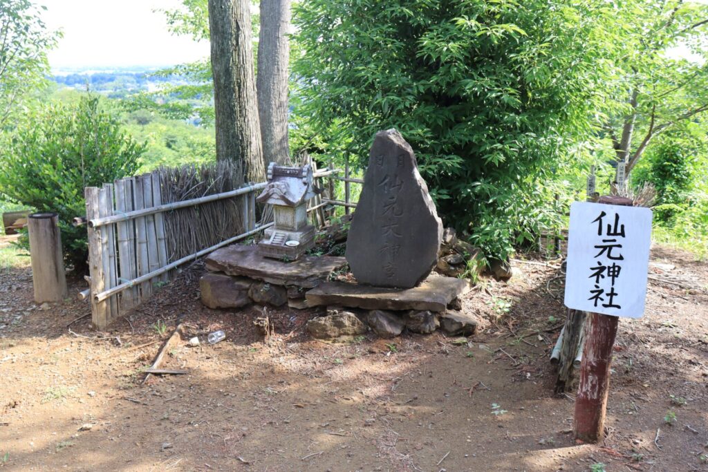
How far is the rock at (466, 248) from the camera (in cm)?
643.4
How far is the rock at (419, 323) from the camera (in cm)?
530.1
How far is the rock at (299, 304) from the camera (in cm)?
576.2
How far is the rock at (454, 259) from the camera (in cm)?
630.9
